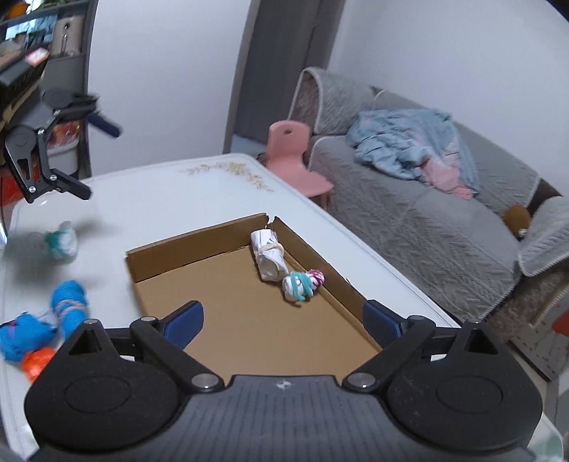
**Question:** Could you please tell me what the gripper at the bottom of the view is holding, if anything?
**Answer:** Nothing, it's empty.

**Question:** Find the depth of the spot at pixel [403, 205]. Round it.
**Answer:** 1.0m

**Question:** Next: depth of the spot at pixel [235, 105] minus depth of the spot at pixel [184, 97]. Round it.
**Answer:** 0.2m

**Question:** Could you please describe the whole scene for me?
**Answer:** A white table holds an open cardboard box with a couple of small items inside, and several colourful objects lie on the table to the left. Black gripper fingers are in the foreground, and part of another black robotic device is visible at the upper left. Behind the table are a small pink chair and a grey sofa with a crumpled blue and pink cloth on it.

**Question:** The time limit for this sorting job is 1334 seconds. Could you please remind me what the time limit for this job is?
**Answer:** The time limit for this job is 1334 seconds.

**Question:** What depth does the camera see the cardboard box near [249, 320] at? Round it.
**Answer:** 0.3m

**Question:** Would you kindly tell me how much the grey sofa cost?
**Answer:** I'm afraid the photo can't show what the sofa cost.

